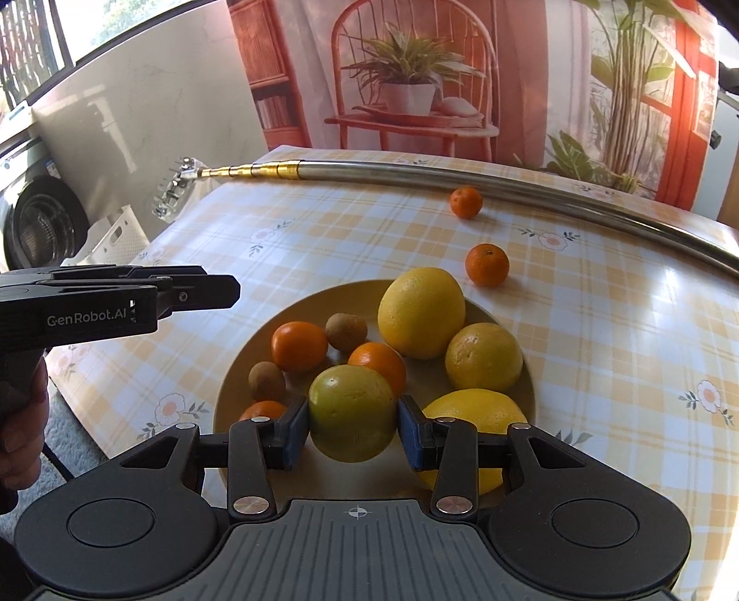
Query: what is distance of the yellow plate near [526, 386] to the camera
Measure in cm. No need to be exact. Number only.
Result: 18
Query: By what amount is the dimpled lemon-coloured fruit near [484, 356] deeper than the yellow-green citrus near [351, 412], in cm? No need to be exact. Number only.
Result: 6
Query: What's the depth to the surface at [296, 244], in cm? No need to be exact. Number only.
Result: 36
Query: Looking at this photo, what's the depth of the surface at [209, 341], in cm? No need to be exact. Number only.
Result: 29
Query: Give the depth of the metal pole near [416, 174] relative to the camera. Measure in cm. No need to be exact. Number only.
Result: 39
Query: whats closer to the camera the surface at [591, 175] or the pale yellow grapefruit near [421, 312]
Result: pale yellow grapefruit near [421, 312]
